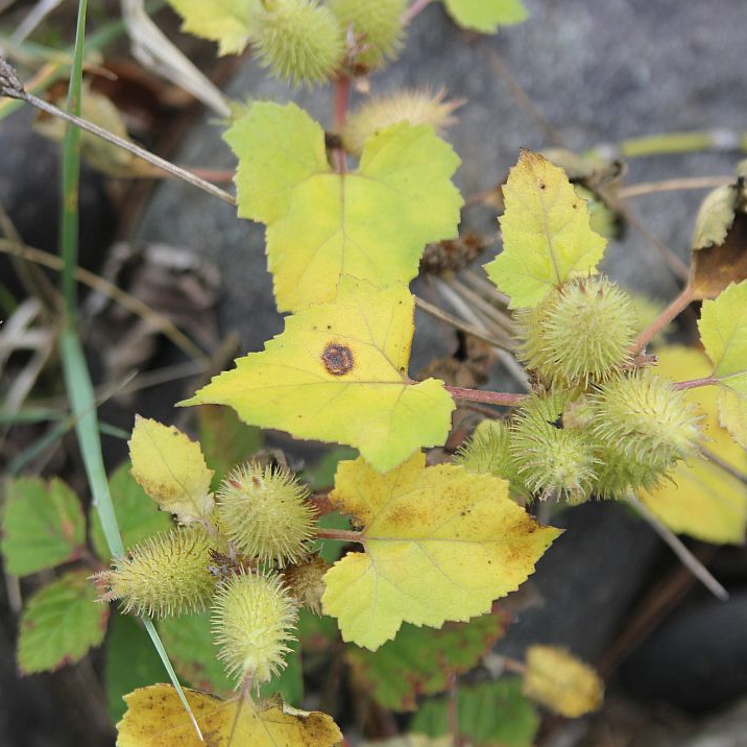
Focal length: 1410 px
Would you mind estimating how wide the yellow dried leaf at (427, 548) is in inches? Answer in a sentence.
It's about 1.6 inches across.
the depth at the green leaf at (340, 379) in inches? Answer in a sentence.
The green leaf at (340, 379) sits about 10.6 inches away.
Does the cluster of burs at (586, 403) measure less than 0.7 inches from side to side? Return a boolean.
False
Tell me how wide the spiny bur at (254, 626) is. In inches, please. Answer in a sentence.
I'd estimate 0.6 inches.
